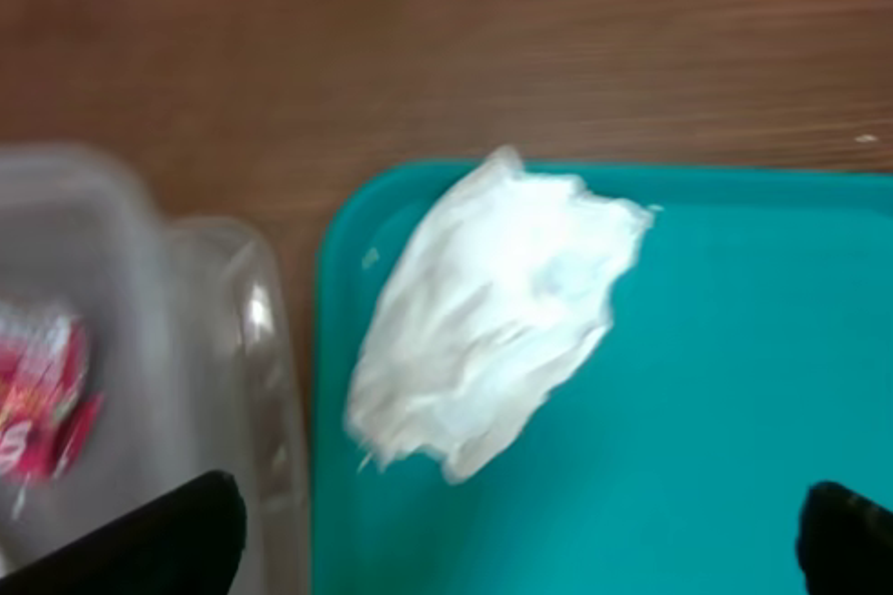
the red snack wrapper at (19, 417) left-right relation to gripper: left
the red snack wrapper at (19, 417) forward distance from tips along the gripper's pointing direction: 0.106 metres
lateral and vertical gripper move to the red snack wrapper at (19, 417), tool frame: left by 0.189 metres, then down by 0.066 metres
